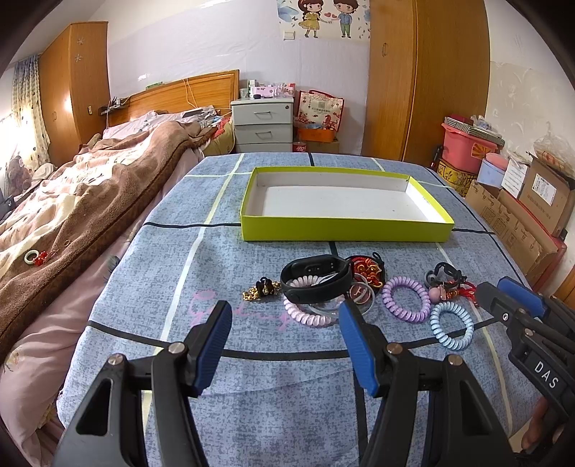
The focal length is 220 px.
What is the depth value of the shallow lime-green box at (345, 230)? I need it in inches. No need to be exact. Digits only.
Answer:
9
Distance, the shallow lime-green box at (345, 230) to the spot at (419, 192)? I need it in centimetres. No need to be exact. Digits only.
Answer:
19
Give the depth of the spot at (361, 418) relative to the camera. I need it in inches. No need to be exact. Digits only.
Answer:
4
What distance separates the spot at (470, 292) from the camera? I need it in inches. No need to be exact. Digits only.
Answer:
7
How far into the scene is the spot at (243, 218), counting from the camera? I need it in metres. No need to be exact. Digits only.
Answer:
0.23
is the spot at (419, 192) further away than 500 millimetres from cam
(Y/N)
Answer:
N
